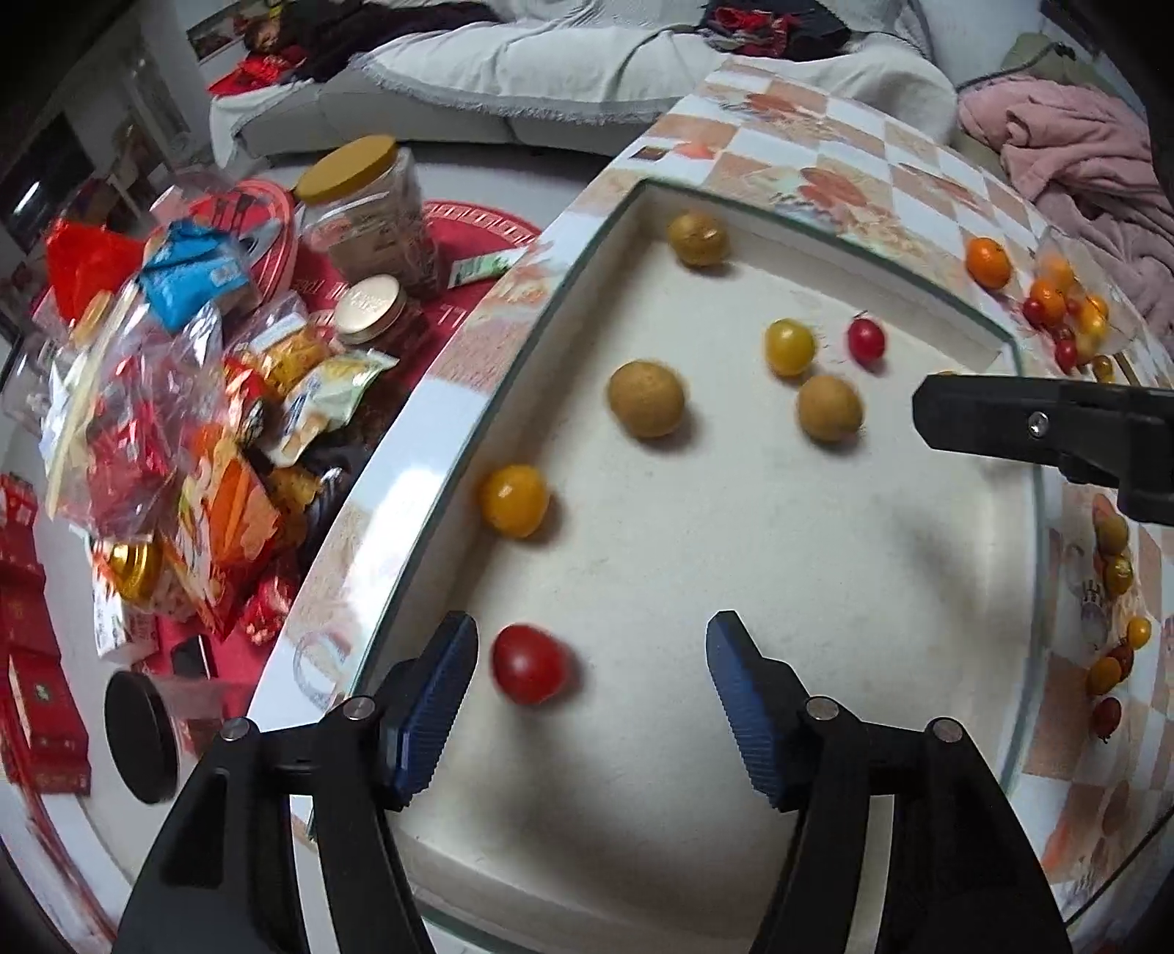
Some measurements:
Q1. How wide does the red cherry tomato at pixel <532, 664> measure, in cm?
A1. About 2.3cm across.

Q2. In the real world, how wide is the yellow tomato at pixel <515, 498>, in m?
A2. That'd be about 0.021m.

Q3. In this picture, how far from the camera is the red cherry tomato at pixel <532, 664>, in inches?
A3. About 4.5in.

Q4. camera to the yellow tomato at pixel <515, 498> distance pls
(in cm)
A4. The depth is 13.5cm.

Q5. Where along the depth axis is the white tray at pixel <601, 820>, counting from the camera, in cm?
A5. Somewhere near 11.6cm.

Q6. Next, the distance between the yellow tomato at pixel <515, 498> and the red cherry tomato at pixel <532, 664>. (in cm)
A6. Roughly 4.9cm in a straight line.

